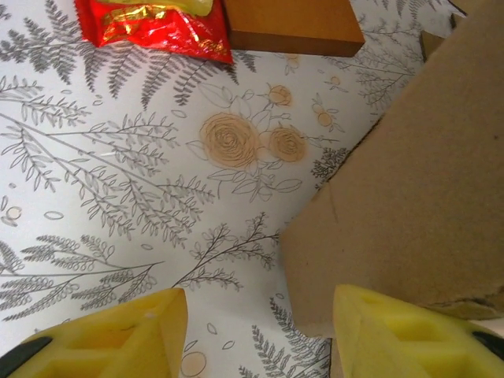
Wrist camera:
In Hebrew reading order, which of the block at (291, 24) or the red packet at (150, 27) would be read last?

The red packet.

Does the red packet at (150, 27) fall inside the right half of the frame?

No.

